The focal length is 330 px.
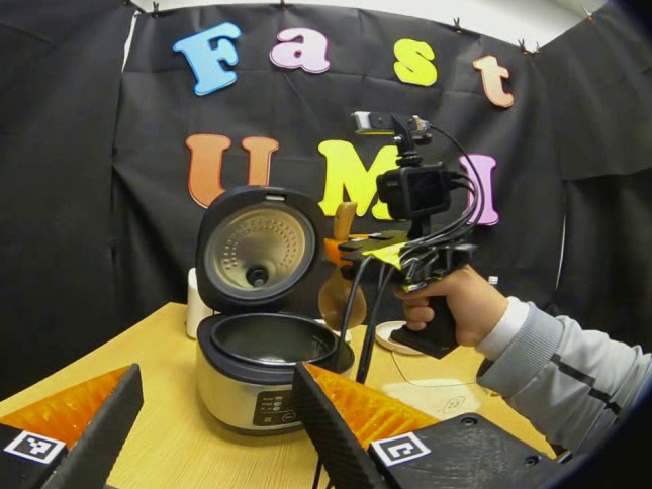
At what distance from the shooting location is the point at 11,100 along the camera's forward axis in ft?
1.541

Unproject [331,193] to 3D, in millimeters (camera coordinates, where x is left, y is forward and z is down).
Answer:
(-21, 1065, -190)

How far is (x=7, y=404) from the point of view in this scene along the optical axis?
23.8cm

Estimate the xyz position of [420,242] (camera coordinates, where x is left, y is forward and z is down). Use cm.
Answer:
(-10.4, 34.2, -0.1)

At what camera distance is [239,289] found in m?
0.547

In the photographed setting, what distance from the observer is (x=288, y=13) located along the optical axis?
100.2cm

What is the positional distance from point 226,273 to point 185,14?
124.7cm

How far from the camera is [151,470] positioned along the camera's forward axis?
26.6cm

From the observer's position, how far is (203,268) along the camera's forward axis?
0.492m

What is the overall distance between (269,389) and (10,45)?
1.145 metres

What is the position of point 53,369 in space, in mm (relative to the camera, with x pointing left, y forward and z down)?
(848, 700, 503)

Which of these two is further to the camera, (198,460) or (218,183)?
(218,183)

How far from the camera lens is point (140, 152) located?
922 mm

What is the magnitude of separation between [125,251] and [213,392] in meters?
0.809

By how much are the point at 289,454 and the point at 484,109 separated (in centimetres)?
143.0

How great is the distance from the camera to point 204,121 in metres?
0.971

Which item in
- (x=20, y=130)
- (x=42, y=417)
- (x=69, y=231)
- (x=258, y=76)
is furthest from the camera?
(x=258, y=76)

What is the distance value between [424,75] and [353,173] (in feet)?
1.973

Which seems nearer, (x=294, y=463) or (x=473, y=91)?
(x=294, y=463)

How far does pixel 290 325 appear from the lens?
0.565m

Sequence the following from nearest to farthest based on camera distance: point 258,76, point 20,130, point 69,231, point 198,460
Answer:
1. point 198,460
2. point 20,130
3. point 69,231
4. point 258,76

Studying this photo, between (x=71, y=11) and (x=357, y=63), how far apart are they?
3.556 feet

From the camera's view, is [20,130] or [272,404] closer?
[272,404]
